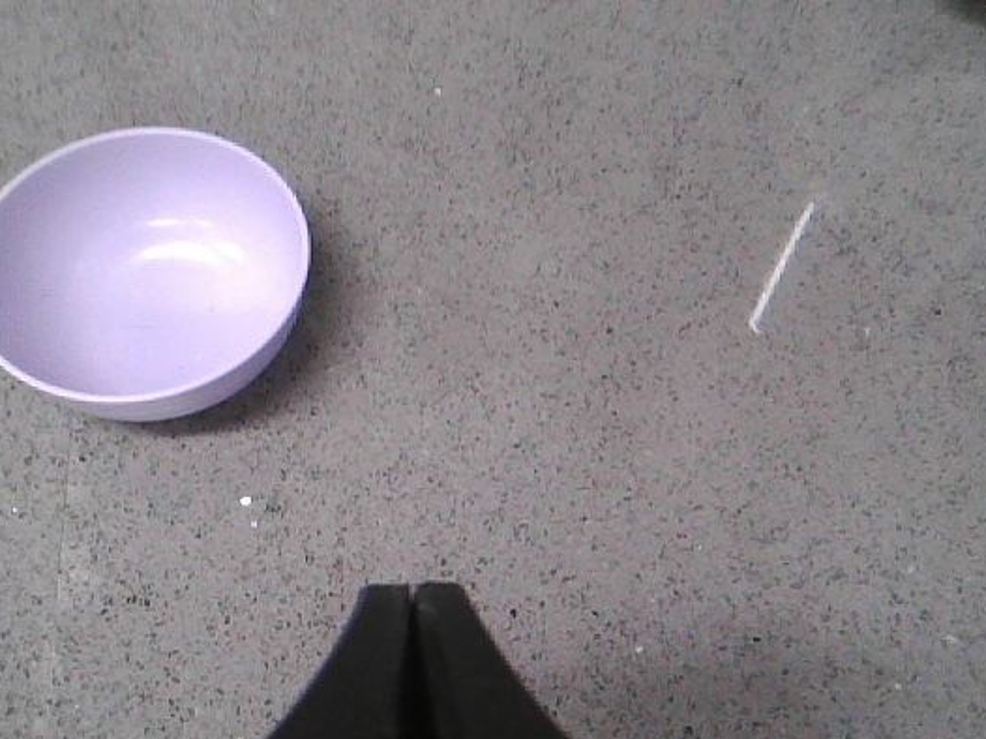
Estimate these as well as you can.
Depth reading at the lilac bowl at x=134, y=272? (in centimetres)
41.6
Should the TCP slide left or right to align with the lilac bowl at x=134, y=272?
left
